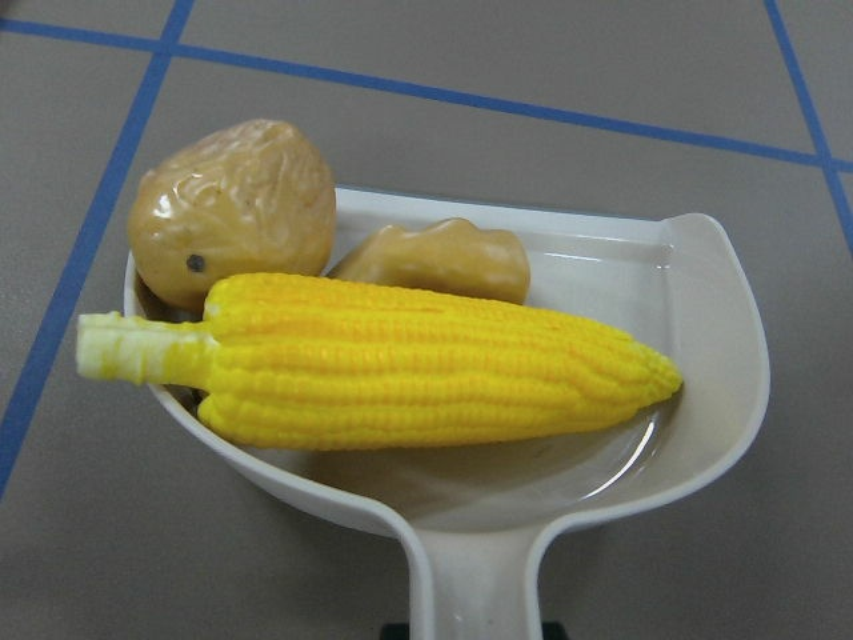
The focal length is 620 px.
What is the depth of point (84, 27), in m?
0.33
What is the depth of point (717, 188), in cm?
35.4
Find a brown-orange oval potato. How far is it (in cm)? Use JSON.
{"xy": [241, 203], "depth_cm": 19.1}
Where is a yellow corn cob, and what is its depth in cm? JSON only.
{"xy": [303, 360], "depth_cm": 17.4}
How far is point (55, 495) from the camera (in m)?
0.22
